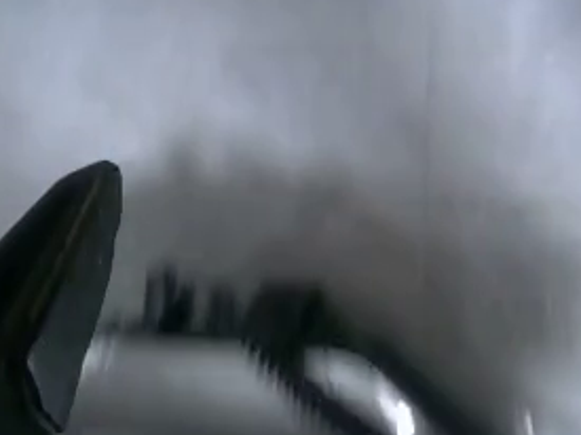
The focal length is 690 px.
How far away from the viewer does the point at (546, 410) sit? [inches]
27.3 inches
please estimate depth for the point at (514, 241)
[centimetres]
67.6 centimetres
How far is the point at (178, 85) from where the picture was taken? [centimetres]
77.1 centimetres
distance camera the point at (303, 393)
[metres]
0.508 metres
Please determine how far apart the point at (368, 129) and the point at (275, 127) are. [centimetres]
10.2 centimetres
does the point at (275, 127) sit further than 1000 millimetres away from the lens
no
